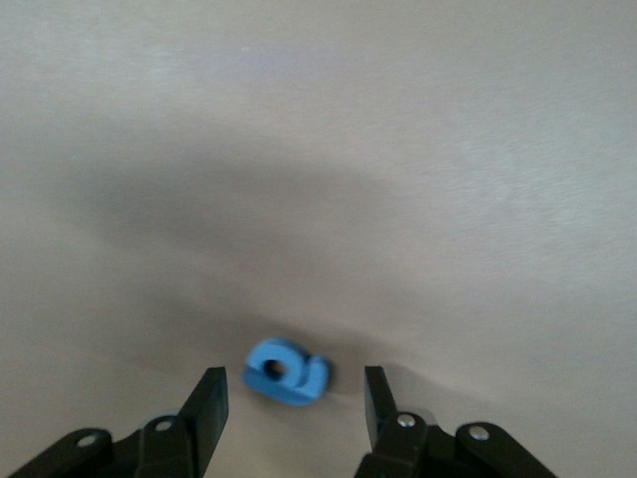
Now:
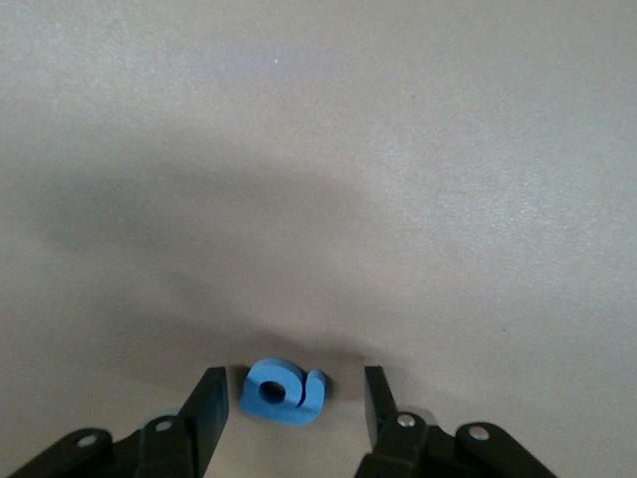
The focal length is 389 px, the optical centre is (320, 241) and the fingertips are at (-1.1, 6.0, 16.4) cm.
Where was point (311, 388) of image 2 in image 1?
[315, 371]
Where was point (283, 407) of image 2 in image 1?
[286, 386]
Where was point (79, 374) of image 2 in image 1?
[95, 361]
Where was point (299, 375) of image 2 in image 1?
[303, 357]
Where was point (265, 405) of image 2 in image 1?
[268, 382]
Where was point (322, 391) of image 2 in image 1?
[325, 374]
